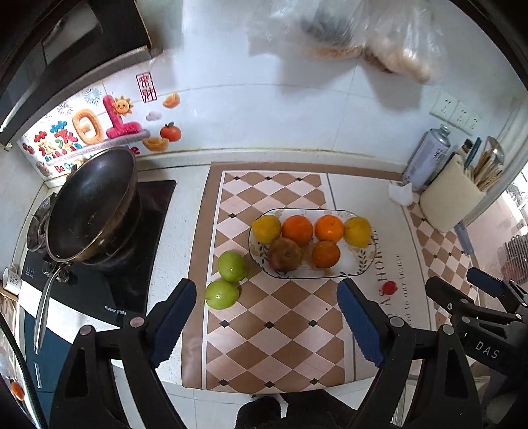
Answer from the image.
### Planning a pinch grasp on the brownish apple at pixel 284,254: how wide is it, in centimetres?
About 6.4 centimetres across.

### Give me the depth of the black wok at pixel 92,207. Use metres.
0.390 metres or so.

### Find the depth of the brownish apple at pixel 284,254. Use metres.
It's about 0.348 metres away.

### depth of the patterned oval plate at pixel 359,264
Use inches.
I'd estimate 15.4 inches.

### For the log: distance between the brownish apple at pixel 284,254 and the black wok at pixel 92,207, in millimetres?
Estimated: 502 millimetres.

